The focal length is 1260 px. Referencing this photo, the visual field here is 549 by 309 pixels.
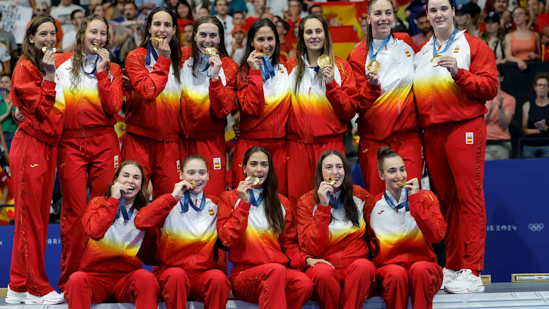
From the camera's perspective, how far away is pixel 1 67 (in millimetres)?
16673

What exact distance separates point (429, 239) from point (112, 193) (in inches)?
87.5

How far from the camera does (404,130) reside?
993 cm

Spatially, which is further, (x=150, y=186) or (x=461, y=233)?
(x=150, y=186)

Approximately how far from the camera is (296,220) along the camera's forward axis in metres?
9.50

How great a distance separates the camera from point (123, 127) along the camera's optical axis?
51.6ft

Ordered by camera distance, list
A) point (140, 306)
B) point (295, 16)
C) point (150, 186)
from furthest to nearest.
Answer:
point (295, 16), point (150, 186), point (140, 306)

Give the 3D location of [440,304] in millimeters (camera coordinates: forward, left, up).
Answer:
(9077, -1188, -1074)

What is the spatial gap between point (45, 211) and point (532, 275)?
13.4ft

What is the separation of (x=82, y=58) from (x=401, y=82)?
98.5 inches

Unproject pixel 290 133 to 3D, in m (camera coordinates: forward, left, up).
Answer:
(10.17, -0.13, 0.17)

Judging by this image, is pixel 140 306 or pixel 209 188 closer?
pixel 140 306

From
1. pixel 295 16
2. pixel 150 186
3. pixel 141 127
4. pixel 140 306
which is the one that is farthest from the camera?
pixel 295 16

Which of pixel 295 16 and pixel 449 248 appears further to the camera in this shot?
pixel 295 16

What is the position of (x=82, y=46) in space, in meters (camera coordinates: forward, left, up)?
(9.62, 1.46, 0.82)

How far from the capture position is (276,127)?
1000 centimetres

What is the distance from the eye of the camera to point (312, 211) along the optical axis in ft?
30.1

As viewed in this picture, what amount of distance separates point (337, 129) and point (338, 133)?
67 millimetres

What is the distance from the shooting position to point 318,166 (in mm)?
9332

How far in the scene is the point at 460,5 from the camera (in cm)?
1676

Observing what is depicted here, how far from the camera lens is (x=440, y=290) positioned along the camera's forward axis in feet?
31.7

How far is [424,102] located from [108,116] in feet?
8.01

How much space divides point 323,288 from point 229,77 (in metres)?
2.41
